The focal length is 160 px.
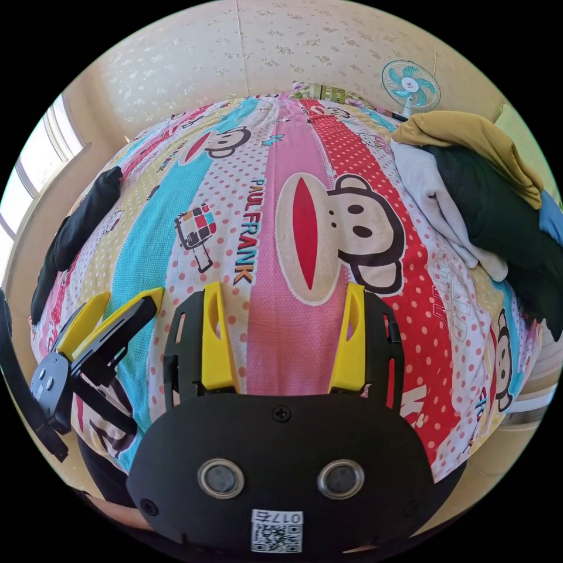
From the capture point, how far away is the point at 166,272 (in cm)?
18.6

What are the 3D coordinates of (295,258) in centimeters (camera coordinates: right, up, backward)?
(1.7, 3.2, -18.9)

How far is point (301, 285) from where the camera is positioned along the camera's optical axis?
175mm

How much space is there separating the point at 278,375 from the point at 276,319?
0.176 feet

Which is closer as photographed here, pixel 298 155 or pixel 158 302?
pixel 158 302

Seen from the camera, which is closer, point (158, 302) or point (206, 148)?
point (158, 302)

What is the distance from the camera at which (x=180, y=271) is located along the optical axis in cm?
18.5

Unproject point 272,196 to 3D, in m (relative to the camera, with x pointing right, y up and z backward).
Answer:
(-0.014, 0.140, -0.233)

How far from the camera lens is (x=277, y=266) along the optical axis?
185 millimetres

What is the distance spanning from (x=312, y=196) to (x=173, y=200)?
25.1 centimetres

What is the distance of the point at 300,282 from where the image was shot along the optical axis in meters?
0.176

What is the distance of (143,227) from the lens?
221 mm

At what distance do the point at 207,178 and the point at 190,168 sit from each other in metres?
0.088

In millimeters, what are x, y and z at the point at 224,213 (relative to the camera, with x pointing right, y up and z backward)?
(-85, 109, -223)

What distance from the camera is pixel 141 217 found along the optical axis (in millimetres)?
234

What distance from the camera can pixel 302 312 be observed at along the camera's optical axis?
163 mm

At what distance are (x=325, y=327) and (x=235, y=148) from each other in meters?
0.432

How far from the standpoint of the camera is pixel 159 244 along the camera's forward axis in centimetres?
20.6

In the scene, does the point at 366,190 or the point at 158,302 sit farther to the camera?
the point at 366,190

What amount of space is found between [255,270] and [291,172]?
20.6 cm

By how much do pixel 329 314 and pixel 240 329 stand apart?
9.1 cm

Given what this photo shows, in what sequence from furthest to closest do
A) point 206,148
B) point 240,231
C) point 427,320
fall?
point 206,148 > point 240,231 > point 427,320

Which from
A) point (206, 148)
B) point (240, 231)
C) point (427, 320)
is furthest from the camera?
point (206, 148)
